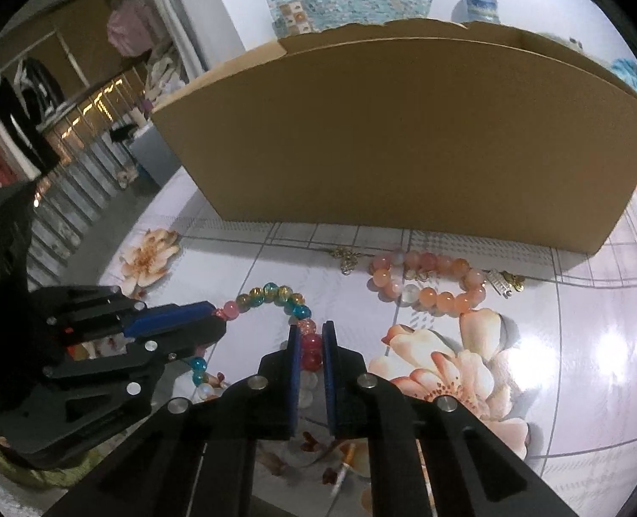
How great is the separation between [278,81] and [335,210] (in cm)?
8.7

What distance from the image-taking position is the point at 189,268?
19.5cm

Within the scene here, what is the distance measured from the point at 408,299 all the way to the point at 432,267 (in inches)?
0.91

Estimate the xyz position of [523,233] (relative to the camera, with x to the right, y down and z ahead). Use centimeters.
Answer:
(13.0, -1.7, 12.6)

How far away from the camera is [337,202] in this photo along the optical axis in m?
0.157

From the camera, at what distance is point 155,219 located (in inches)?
10.19

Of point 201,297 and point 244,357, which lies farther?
point 201,297

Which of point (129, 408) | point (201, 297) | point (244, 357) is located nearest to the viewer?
point (129, 408)

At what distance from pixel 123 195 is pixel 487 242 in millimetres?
2363

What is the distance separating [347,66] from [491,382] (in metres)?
0.159

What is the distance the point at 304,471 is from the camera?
0.302 ft

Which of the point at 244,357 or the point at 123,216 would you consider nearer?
the point at 244,357

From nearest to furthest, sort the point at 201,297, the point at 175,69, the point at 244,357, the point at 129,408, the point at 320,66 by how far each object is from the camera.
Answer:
the point at 129,408 < the point at 320,66 < the point at 244,357 < the point at 201,297 < the point at 175,69

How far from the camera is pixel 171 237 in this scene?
229 millimetres

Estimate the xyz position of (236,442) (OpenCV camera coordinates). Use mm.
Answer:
(-20, 46, 51)

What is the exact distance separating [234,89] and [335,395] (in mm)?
141

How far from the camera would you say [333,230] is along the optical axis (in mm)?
175

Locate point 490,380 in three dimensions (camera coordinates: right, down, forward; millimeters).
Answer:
(83, 57, 94)

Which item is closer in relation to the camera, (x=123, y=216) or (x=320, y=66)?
(x=320, y=66)

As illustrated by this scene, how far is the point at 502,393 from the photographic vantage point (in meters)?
0.088

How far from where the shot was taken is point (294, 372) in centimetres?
8.3

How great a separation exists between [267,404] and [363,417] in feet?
0.094

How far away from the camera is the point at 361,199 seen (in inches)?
5.95
